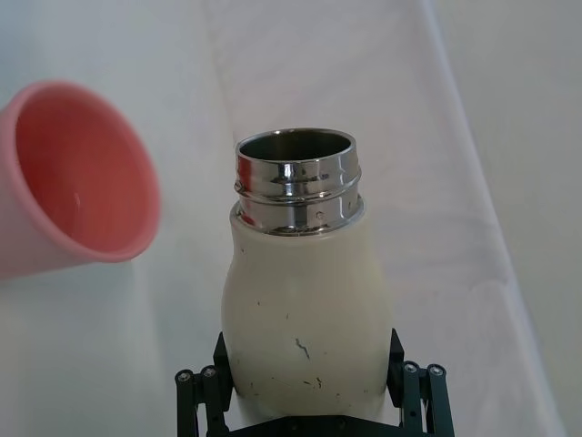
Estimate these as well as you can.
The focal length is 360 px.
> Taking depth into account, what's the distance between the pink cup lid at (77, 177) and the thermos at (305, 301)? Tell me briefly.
roughly 11.9 cm
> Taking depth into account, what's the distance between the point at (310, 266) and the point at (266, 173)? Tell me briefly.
roughly 3.2 cm
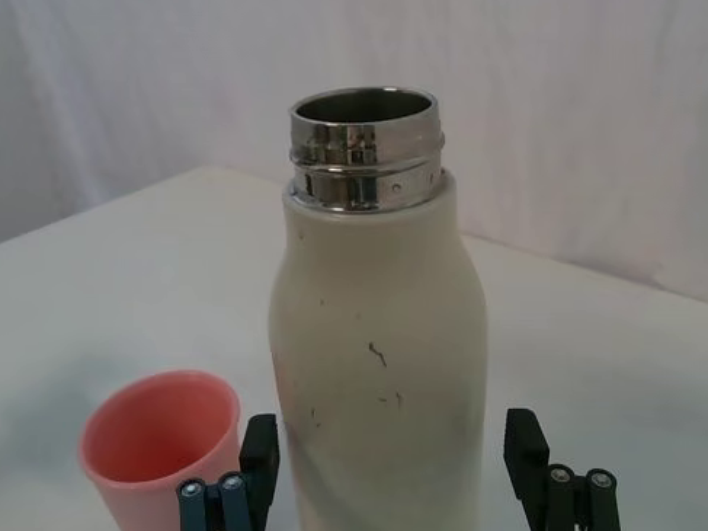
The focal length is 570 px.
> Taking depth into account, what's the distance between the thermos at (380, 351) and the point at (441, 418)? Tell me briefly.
roughly 3.0 cm
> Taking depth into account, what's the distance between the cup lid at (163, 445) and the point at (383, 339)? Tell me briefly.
roughly 18.6 cm
